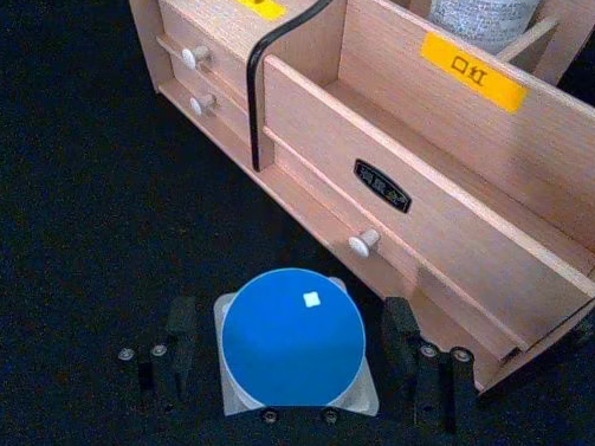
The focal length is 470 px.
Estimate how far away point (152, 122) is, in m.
0.32
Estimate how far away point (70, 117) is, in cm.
32.3
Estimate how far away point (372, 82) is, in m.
0.25
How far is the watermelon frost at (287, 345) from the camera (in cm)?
17.1
